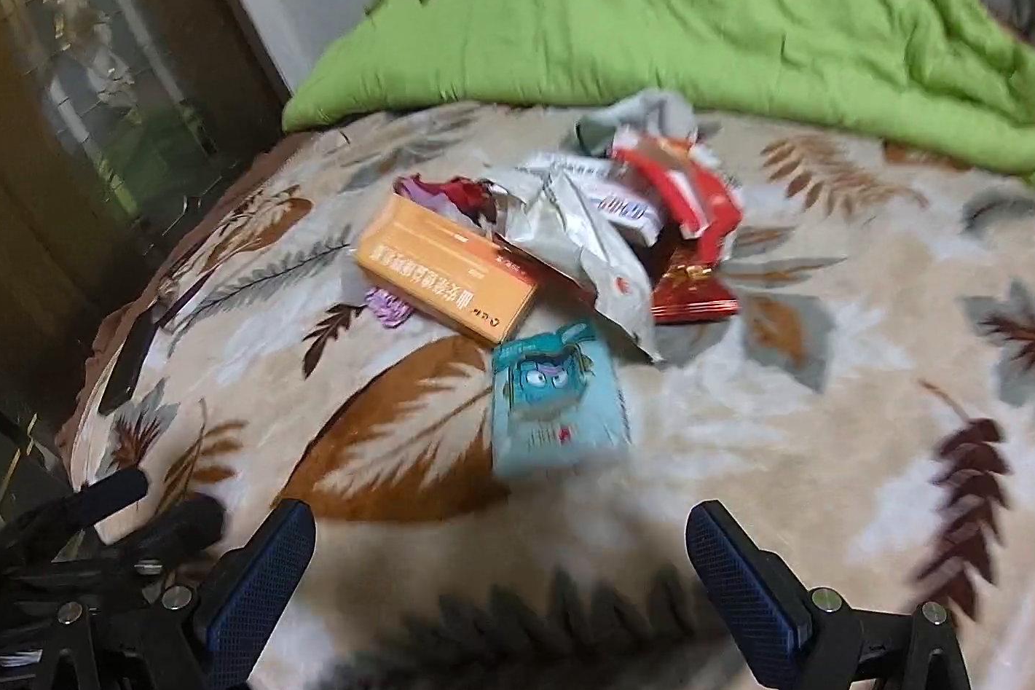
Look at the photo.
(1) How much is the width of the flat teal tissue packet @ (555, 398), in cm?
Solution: 5.6 centimetres.
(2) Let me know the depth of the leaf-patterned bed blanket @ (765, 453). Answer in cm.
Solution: 16.4 centimetres.
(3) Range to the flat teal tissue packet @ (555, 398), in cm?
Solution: 18.0 centimetres.
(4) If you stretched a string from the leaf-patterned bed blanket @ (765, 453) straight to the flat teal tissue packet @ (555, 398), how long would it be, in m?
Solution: 0.094 metres.
